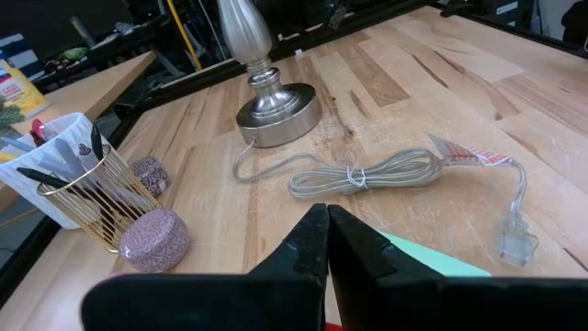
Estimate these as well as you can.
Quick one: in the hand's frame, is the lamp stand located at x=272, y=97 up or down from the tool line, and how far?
up 0.6cm
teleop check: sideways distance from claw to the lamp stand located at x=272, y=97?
left 4.6cm
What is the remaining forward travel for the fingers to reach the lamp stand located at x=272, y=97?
about 33.9cm
